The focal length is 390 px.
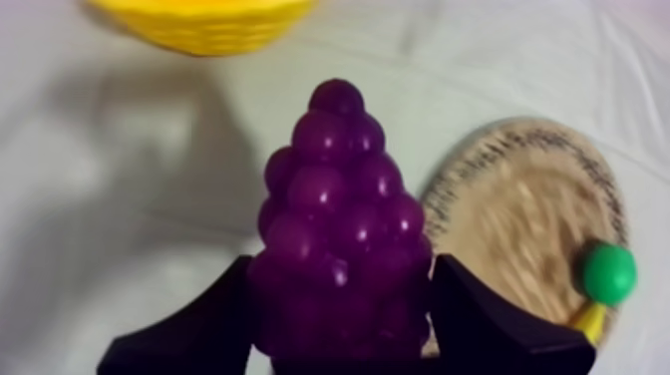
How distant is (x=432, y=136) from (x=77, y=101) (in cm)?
32.2

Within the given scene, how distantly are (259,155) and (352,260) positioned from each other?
21.5cm

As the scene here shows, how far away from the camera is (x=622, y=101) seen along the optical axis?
40.8 centimetres

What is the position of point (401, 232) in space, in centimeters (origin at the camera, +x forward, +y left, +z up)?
(11.5, -2.0, -1.3)

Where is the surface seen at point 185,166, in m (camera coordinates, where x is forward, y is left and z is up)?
(0.297, 0.121, 0.020)

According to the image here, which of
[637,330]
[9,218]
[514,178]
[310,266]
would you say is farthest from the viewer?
[637,330]

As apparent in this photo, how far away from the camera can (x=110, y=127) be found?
28.3 centimetres

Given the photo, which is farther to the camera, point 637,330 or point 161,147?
point 637,330

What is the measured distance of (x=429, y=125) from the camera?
34.2 cm

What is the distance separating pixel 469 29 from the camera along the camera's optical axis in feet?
1.167

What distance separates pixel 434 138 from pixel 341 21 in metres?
0.136

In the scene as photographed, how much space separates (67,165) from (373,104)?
0.275m

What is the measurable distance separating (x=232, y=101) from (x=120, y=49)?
11.8 centimetres

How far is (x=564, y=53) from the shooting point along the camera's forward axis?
15.15 inches

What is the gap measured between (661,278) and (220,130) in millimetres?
637

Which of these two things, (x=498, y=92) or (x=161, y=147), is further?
(x=498, y=92)

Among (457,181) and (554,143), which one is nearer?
(457,181)

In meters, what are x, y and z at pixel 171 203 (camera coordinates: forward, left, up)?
(0.293, 0.132, -0.011)

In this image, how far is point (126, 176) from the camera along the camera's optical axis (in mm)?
285

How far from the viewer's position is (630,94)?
413mm

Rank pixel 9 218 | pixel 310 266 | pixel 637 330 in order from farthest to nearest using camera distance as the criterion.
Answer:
pixel 637 330, pixel 9 218, pixel 310 266

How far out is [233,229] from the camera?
30.4cm

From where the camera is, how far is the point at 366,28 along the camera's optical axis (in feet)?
1.090
